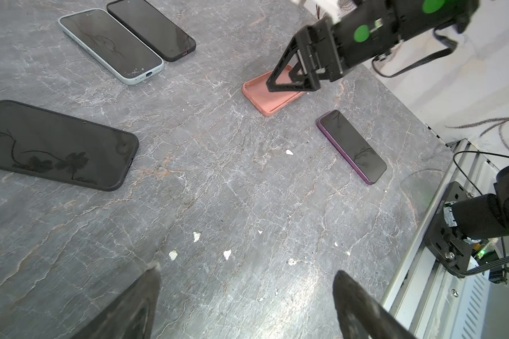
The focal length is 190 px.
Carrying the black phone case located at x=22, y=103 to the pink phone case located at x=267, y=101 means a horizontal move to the right in the frame.
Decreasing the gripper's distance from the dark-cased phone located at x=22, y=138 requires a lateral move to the left.
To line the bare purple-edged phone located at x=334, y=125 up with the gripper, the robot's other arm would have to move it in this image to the left.
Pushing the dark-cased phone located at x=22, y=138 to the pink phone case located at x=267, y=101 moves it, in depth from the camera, farther
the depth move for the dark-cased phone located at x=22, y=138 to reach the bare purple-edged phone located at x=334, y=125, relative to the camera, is farther
